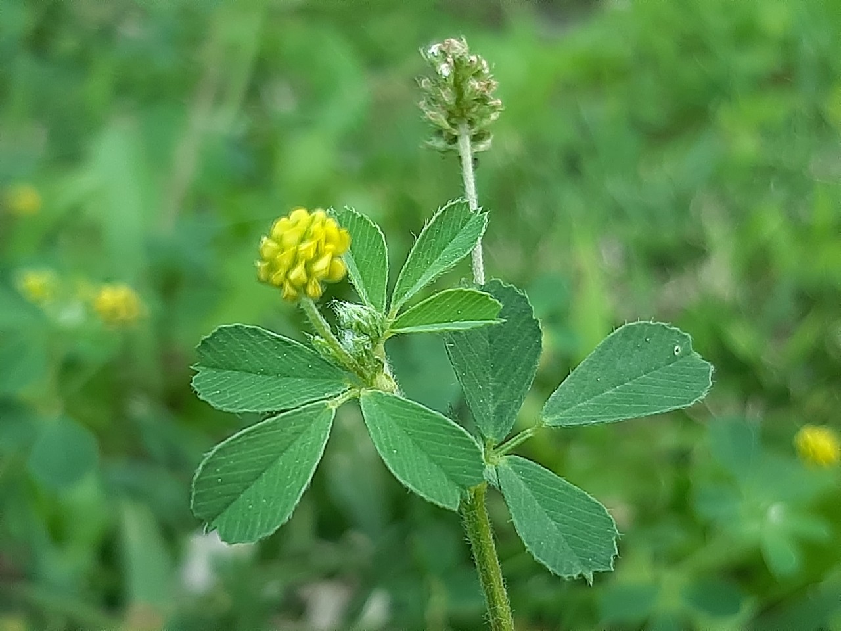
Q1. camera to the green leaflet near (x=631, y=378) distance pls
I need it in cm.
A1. Depth: 9 centimeters.

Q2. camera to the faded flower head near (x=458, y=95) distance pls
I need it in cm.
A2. Depth: 9 centimeters.

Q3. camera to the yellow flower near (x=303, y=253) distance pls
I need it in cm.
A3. Depth: 8 centimeters.

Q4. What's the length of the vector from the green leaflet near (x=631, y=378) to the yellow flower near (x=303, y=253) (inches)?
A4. The distance is about 1 inch.

